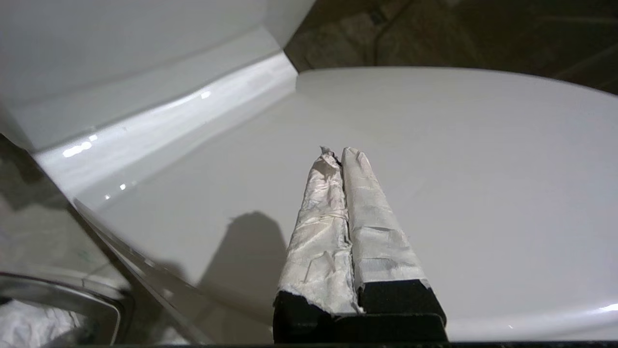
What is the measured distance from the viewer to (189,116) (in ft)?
1.562

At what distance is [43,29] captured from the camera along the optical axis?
0.232 m

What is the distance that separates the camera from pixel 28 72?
0.846ft

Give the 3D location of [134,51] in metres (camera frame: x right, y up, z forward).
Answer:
(-0.176, 0.130, 0.316)

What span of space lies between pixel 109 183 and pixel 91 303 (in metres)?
0.212

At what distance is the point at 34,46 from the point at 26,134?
0.449 feet

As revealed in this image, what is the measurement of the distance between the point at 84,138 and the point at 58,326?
1.154 ft

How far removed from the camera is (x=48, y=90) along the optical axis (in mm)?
292

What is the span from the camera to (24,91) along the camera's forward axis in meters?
0.274

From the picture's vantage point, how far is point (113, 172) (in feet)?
1.370

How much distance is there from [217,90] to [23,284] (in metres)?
0.399

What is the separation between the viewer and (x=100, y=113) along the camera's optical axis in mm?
381

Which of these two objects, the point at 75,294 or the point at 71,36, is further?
the point at 75,294

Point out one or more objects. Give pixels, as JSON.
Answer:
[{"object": "lid", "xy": [434, 169]}]

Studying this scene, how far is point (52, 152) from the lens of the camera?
391mm

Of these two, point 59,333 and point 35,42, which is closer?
point 35,42

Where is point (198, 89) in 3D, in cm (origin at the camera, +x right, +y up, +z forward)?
(-17.2, 14.1, 48.7)

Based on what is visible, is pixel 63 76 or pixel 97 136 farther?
pixel 97 136
